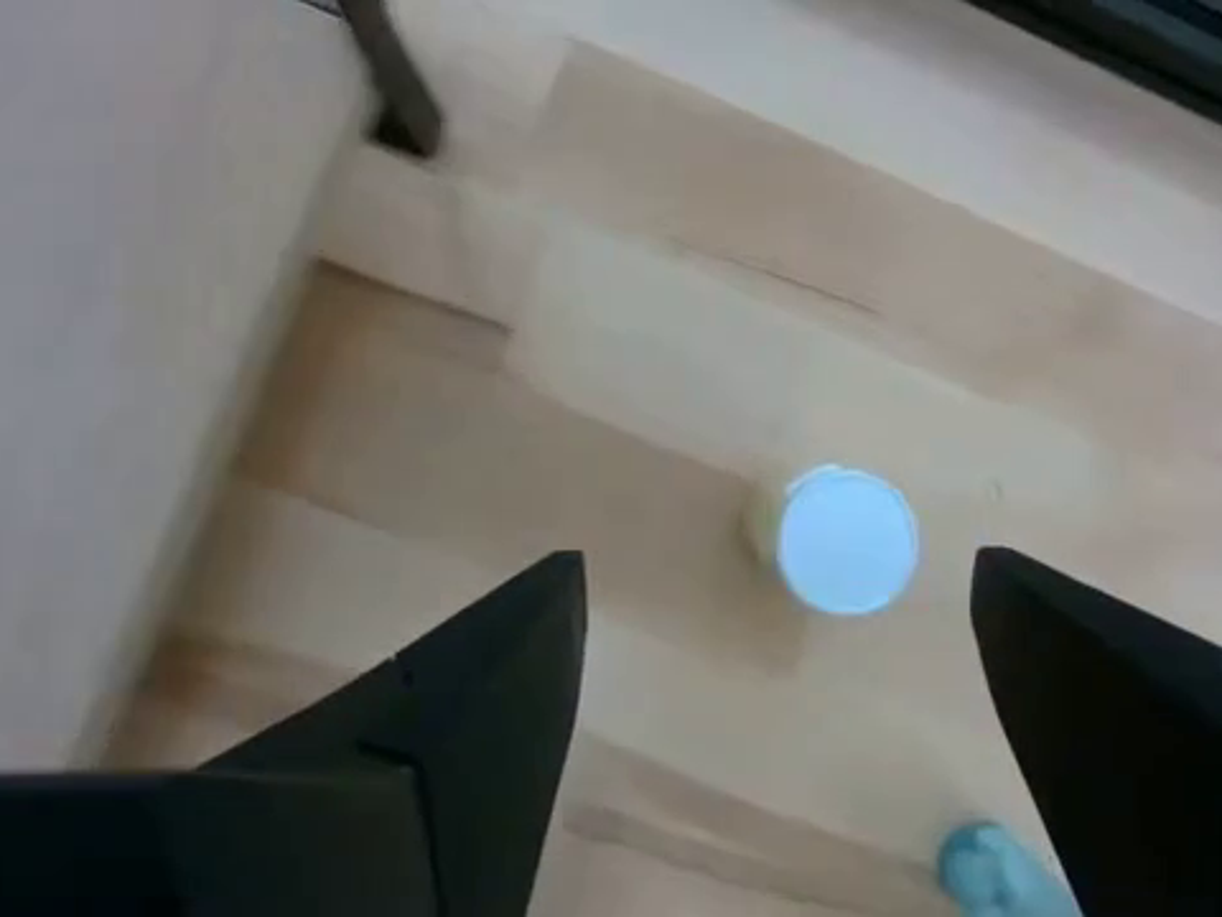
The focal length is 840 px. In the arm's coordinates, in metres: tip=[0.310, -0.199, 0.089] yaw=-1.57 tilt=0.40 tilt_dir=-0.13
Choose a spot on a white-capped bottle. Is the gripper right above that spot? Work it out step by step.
White-capped bottle: pixel (846, 541)
Going straight down, the gripper lands at: (764, 563)
Gap right in the picture ≈ 0.014 m
Gap up in the picture ≈ 0.004 m
Picture right, in the arm's axes = (cos(yaw), sin(yaw)) = (cos(-1.57), sin(-1.57)) = (0.001, -1.000)
Picture up, in the arm's axes = (-sin(yaw), cos(yaw)) = (1.000, 0.001)
Move = gap right × picture right + gap up × picture up = 0.014 × (0.001, -1.000) + 0.004 × (1.000, 0.001) = (0.004, -0.014) m
Target = tip + move = (0.310, -0.199) + (0.004, -0.014) = (0.314, -0.213) m
Distance to move = √(0.004² + (-0.014)²) = 0.015 m
Lined up (within 0.02 m)? 0.015 < 0.02, so yes
